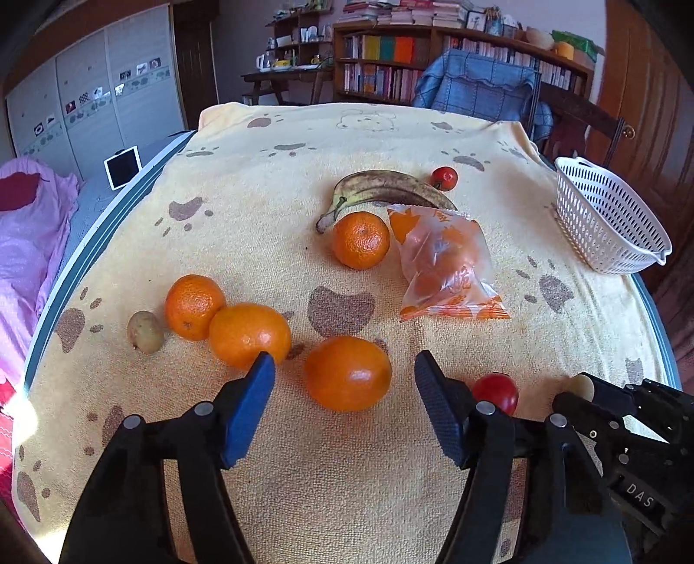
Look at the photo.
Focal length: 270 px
* **sensor-to-spot at pixel <440, 211> distance:** 15.8 centimeters.
* **camera depth of the spot at pixel <333, 450>:** 11.3 centimeters.
* **the spot at pixel <318, 250> camera range:** 20.0 centimeters.
* **the spot at pixel <384, 204> depth from viewpoint:** 24.0 centimeters.
* **camera depth of the spot at pixel <142, 244>:** 20.0 centimeters.
* **depth to the spot at pixel <419, 462>:** 10.9 centimeters.
